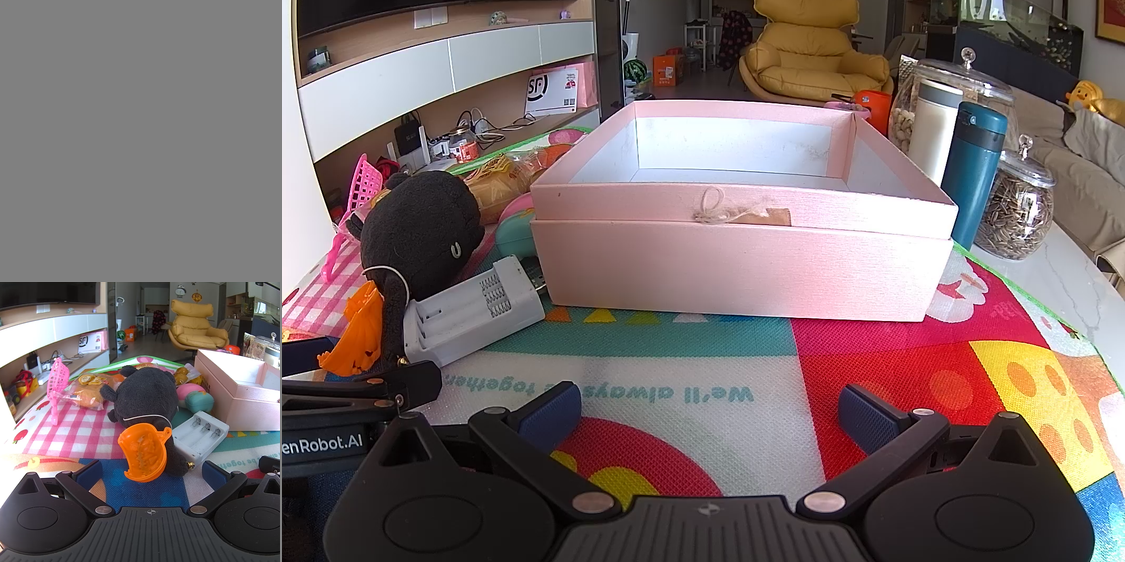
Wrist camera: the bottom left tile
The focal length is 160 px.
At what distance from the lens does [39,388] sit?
3.304 feet

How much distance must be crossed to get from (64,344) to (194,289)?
5.104 m

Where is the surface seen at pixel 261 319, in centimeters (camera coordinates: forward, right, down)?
(142.1, 168.0, -146.3)

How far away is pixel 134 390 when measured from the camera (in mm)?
160

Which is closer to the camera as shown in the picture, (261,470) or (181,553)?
(181,553)

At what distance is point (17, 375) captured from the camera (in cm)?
86.1

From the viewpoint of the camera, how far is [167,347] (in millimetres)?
3039

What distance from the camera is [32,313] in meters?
0.796

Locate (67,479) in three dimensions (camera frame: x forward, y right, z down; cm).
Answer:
(8.4, -4.3, 3.3)

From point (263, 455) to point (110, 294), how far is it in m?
2.549

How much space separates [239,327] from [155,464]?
9.101 ft

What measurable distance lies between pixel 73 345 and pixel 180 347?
128.4 cm

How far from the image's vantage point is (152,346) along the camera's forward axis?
311.4cm

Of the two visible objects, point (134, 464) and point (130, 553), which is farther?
point (134, 464)

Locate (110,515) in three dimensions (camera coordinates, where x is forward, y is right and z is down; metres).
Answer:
(0.057, -0.013, 0.038)

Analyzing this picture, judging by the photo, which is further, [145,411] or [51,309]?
[51,309]

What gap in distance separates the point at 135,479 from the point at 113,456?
0.057 meters

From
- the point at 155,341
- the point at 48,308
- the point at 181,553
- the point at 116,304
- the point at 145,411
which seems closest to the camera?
the point at 181,553

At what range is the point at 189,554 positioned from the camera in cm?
3.5

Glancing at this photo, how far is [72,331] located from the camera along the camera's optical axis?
1.169 metres

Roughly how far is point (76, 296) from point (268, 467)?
183.4 centimetres

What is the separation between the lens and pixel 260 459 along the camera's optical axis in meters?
0.136

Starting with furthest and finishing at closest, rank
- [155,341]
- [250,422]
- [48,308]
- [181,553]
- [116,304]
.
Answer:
[155,341]
[116,304]
[48,308]
[250,422]
[181,553]
